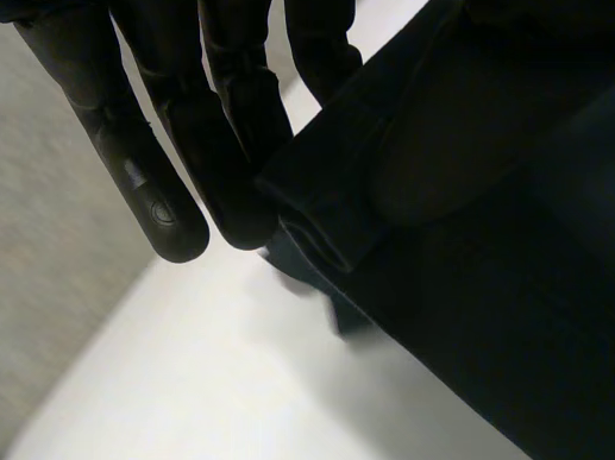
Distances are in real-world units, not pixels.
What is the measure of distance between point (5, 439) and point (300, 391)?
56.1 centimetres

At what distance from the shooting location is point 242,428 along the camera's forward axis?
1.040 ft

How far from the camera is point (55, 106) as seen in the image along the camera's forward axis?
1.951 feet

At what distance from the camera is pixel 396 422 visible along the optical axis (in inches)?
9.36

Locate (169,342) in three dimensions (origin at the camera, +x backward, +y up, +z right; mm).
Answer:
(-475, -117, -143)

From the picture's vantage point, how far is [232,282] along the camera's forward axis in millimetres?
459

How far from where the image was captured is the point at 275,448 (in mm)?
284

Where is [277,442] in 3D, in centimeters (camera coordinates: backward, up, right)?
(-28.5, -13.3, -1.9)

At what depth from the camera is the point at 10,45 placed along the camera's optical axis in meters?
0.565

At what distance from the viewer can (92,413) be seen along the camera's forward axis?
0.508 meters

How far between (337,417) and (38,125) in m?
0.540

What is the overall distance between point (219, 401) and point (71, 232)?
39.1cm

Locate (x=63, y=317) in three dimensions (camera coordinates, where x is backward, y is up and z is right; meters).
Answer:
(-0.637, -0.123, -0.340)

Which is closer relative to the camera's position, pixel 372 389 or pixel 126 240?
pixel 372 389

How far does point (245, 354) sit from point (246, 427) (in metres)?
0.065

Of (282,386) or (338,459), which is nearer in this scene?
(338,459)

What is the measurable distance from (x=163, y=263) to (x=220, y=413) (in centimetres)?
34.1

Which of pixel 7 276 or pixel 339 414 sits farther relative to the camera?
pixel 7 276

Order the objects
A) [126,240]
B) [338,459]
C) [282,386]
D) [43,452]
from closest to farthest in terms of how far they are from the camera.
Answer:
[338,459] < [282,386] < [43,452] < [126,240]

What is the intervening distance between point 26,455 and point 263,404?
0.444 metres

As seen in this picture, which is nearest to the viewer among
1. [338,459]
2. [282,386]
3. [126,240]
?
[338,459]

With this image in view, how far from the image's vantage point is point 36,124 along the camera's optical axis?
588mm

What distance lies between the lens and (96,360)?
0.596 m
